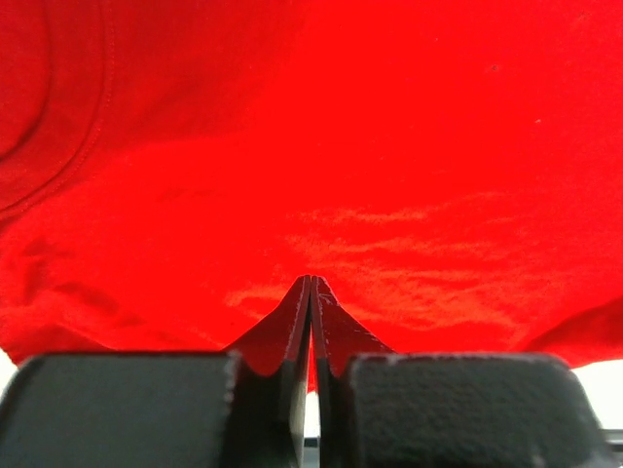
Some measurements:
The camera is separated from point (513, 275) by 0.234 m.
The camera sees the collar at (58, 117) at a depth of 0.142 m.
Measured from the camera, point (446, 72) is 0.147 m away.
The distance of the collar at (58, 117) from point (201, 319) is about 0.131 m.
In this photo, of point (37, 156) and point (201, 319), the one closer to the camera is point (37, 156).
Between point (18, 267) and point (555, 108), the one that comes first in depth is point (555, 108).
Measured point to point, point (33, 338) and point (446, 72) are 0.260 m apart.
